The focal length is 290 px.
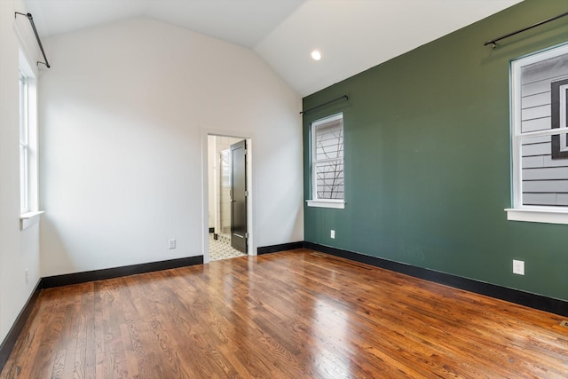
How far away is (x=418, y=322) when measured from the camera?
2314 millimetres

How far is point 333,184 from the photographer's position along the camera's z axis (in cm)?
484

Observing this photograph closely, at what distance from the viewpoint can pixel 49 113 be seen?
10.5ft

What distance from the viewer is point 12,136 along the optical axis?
2.16 meters

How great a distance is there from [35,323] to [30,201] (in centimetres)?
133

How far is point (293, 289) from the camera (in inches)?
123

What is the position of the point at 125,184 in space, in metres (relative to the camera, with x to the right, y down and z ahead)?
(-2.01, -0.07, 3.66)

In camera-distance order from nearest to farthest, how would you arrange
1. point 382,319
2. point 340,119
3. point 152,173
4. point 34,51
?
point 382,319
point 34,51
point 152,173
point 340,119

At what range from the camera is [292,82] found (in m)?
5.05

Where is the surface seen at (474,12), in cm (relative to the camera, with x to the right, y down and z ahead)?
(189, -176, 286)

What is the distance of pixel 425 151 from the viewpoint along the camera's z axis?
11.2ft

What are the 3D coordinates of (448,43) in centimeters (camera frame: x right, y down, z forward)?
(181, -160, 316)

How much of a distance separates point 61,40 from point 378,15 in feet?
11.9

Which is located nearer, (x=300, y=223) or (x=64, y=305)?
(x=64, y=305)

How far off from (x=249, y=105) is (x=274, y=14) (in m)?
1.36

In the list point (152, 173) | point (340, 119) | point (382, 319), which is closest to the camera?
point (382, 319)

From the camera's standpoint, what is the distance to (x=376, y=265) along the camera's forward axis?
396 centimetres

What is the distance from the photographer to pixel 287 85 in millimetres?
5125

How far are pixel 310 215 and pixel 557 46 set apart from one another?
370 cm

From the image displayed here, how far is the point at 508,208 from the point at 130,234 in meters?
4.22

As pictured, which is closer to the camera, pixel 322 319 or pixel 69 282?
pixel 322 319

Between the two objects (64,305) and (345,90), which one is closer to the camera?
(64,305)

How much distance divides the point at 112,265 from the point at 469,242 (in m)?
4.12
